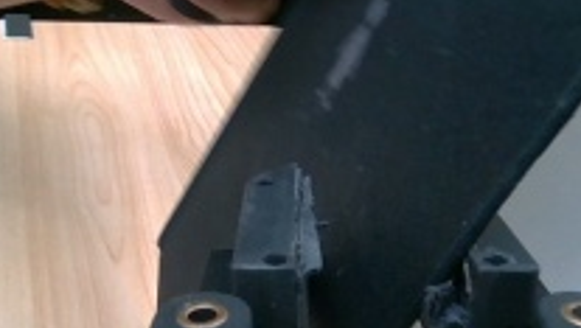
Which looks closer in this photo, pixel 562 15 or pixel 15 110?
pixel 562 15

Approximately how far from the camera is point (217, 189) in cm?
19.7

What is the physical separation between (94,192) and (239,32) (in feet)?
0.949

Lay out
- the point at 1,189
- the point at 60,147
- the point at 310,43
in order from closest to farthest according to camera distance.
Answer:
the point at 310,43 → the point at 1,189 → the point at 60,147

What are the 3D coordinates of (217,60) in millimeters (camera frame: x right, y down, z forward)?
(-64, -92, 543)

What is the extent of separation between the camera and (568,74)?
7.6cm

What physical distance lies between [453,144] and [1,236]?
29.1cm

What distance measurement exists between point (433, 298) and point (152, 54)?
47.5cm

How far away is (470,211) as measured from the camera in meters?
0.083

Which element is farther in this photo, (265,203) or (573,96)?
(265,203)

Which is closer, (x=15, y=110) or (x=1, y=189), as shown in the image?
(x=1, y=189)

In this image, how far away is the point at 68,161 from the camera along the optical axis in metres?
0.382

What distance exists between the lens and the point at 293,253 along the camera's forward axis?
0.084m

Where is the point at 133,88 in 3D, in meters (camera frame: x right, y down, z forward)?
(-0.121, -0.058, 0.474)

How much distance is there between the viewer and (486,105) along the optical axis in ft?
0.282

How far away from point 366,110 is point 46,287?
0.752ft

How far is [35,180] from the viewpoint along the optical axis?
1.185 feet

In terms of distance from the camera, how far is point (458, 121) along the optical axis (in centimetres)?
9.0

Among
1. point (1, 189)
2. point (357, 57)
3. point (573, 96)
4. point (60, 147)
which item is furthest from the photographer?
point (60, 147)

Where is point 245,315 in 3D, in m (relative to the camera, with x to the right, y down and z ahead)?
(-0.005, 0.018, 0.074)

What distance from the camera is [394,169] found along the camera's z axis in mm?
103

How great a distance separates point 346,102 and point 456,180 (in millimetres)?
54

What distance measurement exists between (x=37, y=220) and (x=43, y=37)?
0.777 feet
